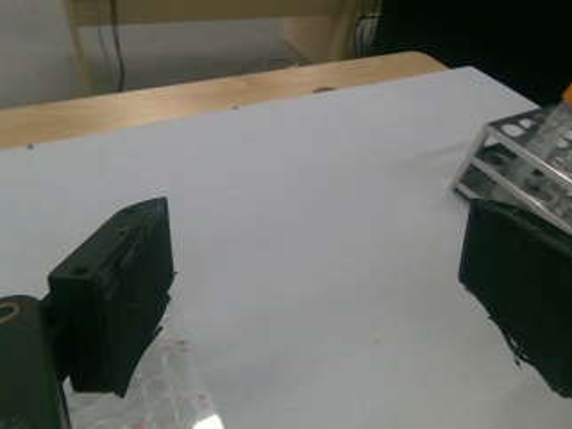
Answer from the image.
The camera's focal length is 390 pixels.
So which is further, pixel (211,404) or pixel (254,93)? pixel (254,93)
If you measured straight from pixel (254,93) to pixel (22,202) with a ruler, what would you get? around 11.5 inches
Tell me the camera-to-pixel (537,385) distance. around 9.6 inches
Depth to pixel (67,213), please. around 11.2 inches
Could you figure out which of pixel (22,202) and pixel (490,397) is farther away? pixel (22,202)
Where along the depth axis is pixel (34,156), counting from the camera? around 12.7 inches
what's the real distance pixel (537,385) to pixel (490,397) around 1.4 inches
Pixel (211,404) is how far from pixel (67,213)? around 7.0 inches
